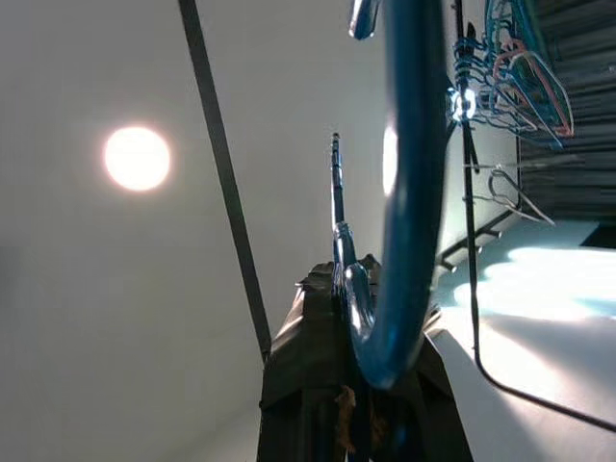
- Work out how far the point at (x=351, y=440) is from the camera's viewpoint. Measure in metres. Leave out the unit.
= 0.061
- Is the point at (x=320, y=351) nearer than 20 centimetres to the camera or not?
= Yes
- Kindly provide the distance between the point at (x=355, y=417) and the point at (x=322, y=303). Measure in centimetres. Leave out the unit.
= 2.3
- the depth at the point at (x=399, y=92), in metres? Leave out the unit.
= 0.044
